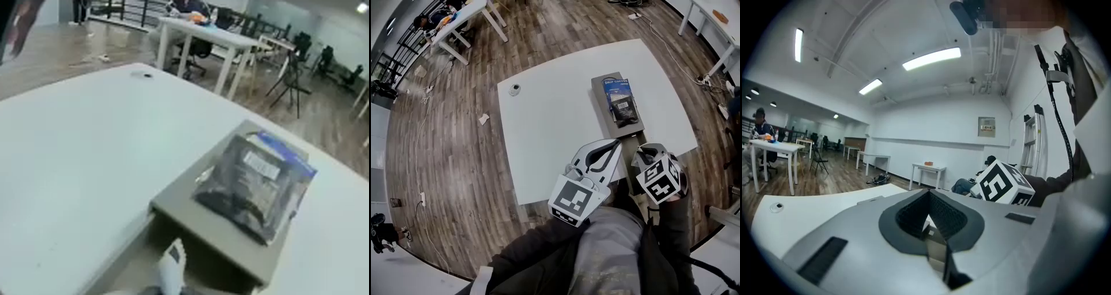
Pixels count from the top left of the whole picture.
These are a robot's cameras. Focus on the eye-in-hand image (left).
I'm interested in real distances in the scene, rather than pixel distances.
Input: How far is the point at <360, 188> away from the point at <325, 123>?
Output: About 3.22 m.
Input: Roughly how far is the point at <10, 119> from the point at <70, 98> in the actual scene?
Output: Looks like 0.13 m.
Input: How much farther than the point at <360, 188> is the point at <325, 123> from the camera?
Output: The gap is 2.65 m.
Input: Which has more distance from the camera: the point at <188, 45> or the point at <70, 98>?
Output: The point at <188, 45> is the more distant one.
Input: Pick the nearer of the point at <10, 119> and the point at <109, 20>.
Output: Pretty sure it's the point at <10, 119>.
